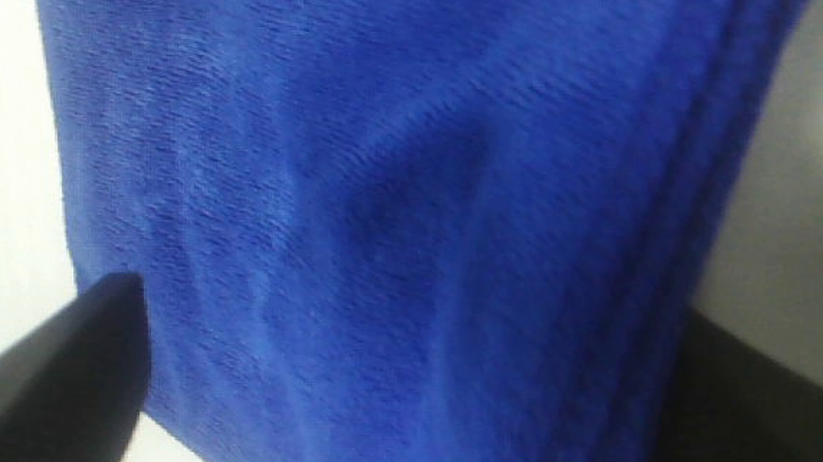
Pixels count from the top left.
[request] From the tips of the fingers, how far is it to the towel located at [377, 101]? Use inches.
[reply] 1.5 inches.
